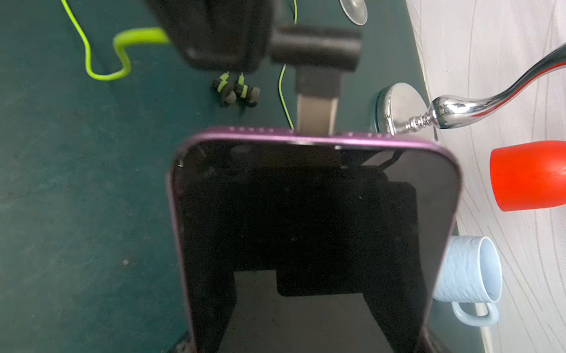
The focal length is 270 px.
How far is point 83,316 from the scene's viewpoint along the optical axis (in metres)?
0.189

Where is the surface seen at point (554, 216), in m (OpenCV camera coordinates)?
(0.455, 0.063, 0.424)

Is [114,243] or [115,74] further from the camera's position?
[115,74]

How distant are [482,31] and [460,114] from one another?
0.954 ft

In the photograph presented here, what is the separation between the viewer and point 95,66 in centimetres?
22.8

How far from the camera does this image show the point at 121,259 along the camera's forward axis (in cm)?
20.9

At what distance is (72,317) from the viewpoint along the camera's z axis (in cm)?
18.6

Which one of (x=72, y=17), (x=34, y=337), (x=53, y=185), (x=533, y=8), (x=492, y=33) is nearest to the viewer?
(x=34, y=337)

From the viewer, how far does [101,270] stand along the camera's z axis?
0.201 metres

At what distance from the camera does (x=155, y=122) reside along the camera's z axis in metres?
0.246

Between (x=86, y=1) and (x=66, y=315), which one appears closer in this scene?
(x=66, y=315)

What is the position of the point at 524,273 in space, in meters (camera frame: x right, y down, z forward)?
(0.439, 0.166, 0.459)

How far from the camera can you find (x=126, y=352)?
0.198 metres

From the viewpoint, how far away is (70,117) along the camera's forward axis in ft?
0.691

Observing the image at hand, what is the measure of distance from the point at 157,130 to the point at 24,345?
160 mm

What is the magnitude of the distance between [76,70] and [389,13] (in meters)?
0.576

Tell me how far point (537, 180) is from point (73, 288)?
0.451m

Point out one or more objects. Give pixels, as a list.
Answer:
- raised phone [304,245]
